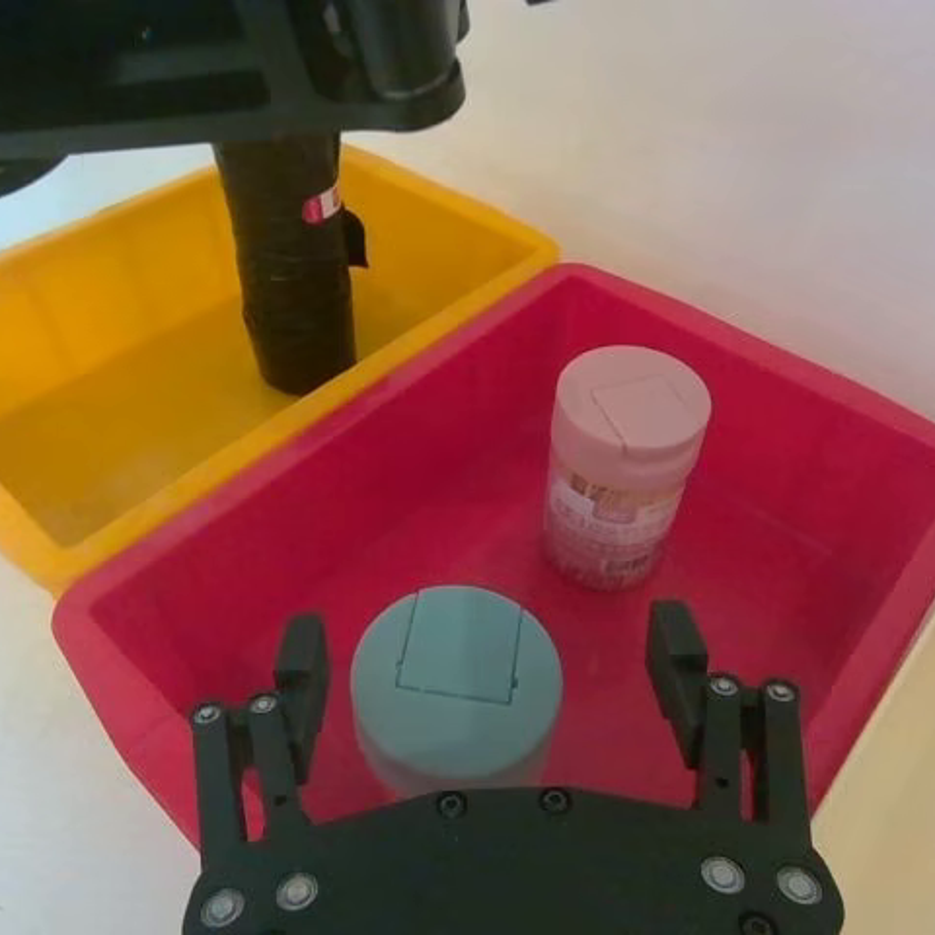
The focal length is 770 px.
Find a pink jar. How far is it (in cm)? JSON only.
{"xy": [634, 408], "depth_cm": 23.8}
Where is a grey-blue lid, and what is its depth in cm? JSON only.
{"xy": [454, 680], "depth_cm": 17.4}
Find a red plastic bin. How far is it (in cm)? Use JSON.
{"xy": [832, 505], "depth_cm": 28.3}
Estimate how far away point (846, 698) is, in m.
0.185
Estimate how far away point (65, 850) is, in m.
0.229
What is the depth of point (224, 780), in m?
0.135
